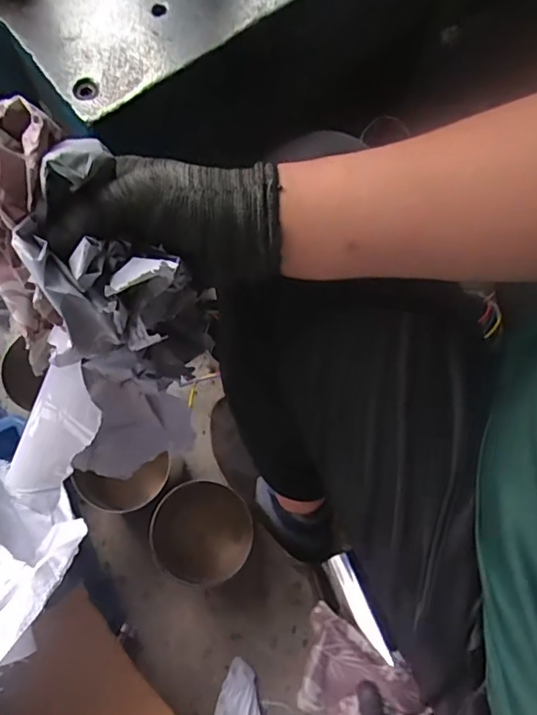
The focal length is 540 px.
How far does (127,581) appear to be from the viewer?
0.74m

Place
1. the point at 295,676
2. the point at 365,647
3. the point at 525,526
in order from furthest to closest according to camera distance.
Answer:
1. the point at 295,676
2. the point at 365,647
3. the point at 525,526

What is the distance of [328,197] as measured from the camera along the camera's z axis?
0.33 metres

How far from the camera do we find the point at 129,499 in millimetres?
776

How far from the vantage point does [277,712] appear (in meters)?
0.70

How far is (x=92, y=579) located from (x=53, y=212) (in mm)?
592

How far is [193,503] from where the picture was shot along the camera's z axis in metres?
0.79

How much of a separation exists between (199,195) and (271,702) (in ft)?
2.27

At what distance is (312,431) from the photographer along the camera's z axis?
17.73 inches

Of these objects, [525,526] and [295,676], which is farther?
[295,676]

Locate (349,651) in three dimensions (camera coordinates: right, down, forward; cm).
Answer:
(9.3, 34.6, 59.9)

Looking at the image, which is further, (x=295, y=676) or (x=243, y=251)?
(x=295, y=676)

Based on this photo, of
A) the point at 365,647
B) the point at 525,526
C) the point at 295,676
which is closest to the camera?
the point at 525,526

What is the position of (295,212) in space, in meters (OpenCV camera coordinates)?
(0.016, -0.084, 0.332)

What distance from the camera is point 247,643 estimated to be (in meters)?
0.73

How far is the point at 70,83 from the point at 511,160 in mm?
362

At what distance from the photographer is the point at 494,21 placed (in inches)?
33.22

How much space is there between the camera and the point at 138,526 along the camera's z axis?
776mm

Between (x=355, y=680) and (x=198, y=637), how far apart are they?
0.24 m

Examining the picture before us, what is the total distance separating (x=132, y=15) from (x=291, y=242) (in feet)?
1.00

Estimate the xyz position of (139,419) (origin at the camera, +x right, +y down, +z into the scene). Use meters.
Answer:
(-0.116, 0.059, 0.477)

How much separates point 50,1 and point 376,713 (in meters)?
0.77
